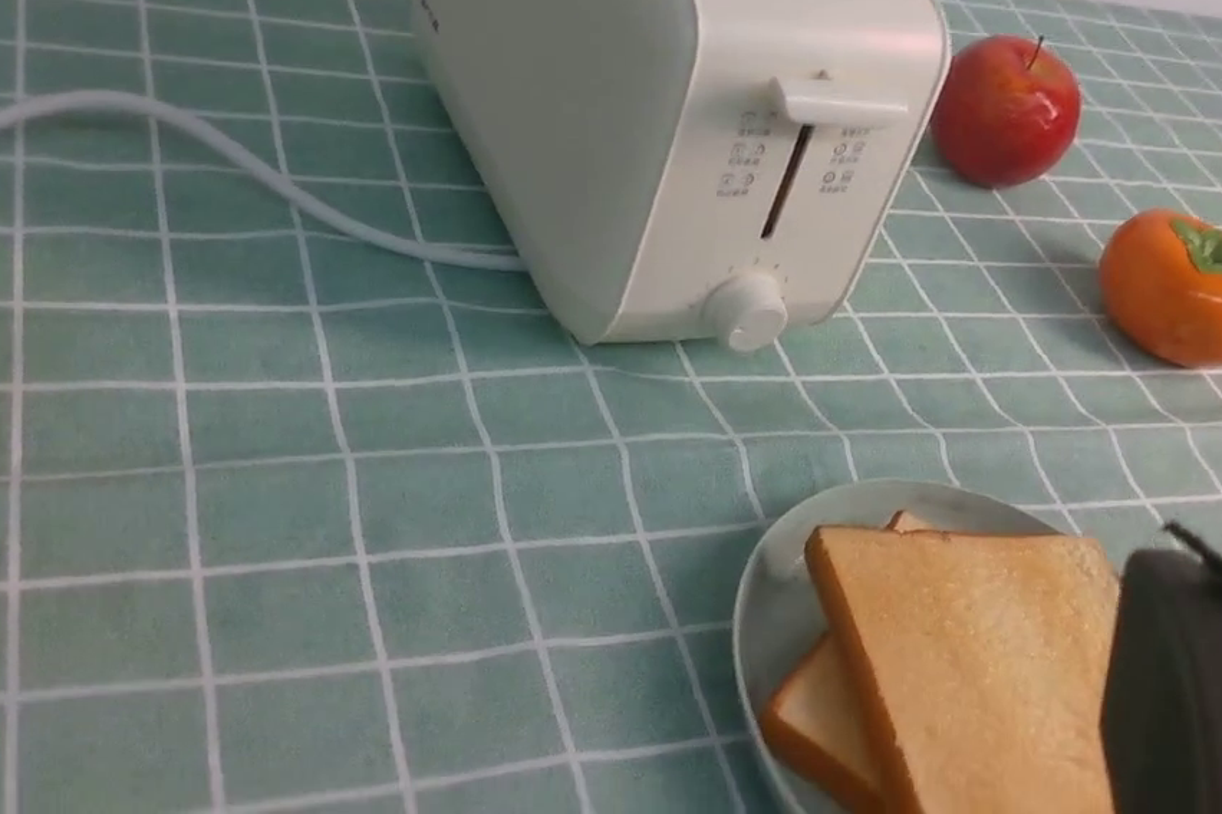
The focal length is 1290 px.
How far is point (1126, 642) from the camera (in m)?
0.11
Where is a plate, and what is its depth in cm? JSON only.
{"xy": [780, 622], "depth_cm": 43.4}
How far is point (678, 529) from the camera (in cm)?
46.0
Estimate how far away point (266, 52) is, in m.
0.59
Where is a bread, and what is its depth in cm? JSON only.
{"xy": [804, 718], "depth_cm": 39.4}
